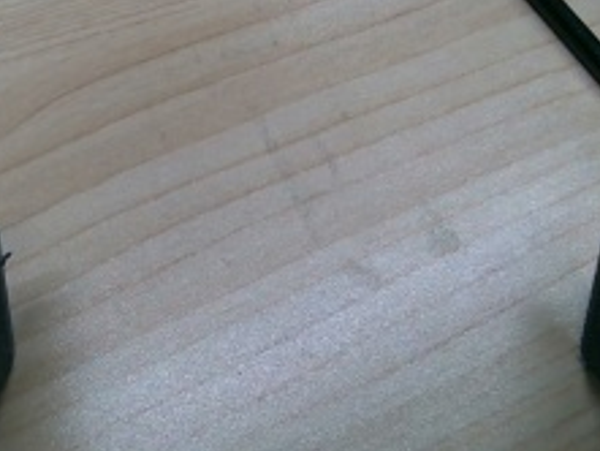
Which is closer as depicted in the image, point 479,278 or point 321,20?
point 479,278

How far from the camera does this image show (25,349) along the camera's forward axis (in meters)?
0.099

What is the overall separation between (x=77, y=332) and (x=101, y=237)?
18 mm

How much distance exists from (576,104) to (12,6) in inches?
4.98

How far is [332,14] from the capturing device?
135 mm

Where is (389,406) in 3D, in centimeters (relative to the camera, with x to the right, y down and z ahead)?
(1.5, 3.0, 10.2)

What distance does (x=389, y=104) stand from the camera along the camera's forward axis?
0.126 meters

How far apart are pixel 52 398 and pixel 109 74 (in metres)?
0.068

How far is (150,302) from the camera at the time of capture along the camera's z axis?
105 mm

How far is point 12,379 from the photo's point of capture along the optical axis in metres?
0.097

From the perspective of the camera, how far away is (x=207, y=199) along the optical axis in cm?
11.4

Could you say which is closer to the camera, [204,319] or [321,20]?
[204,319]

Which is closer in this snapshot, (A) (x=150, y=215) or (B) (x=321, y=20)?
(A) (x=150, y=215)

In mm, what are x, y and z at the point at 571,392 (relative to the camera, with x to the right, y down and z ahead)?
(45, 28, 105)

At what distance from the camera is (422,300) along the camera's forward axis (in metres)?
0.110

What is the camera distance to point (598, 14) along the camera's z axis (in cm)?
14.0

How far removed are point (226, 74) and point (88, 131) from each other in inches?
1.25

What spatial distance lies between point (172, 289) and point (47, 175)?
0.115 feet

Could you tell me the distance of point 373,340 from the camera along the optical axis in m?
0.106

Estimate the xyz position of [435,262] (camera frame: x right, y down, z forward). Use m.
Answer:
(0.025, 0.007, 0.113)

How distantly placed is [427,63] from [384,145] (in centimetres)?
2.4
